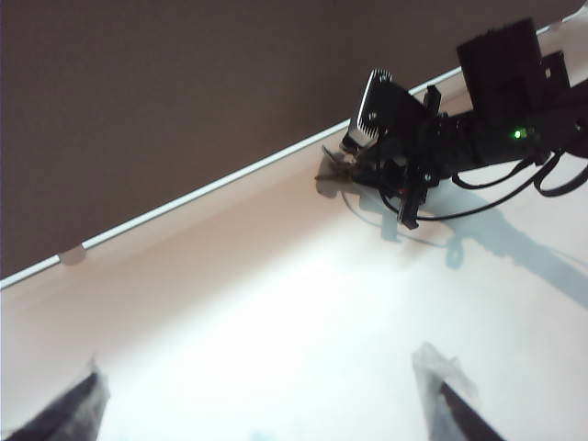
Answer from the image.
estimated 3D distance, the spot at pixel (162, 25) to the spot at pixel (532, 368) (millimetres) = 416
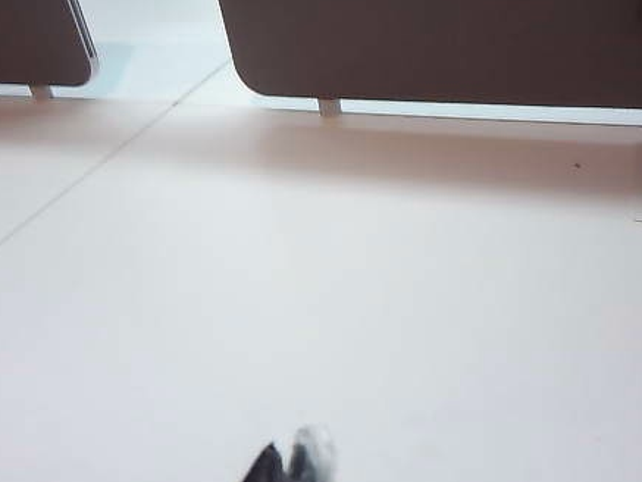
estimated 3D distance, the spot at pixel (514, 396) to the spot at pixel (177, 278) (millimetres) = 266
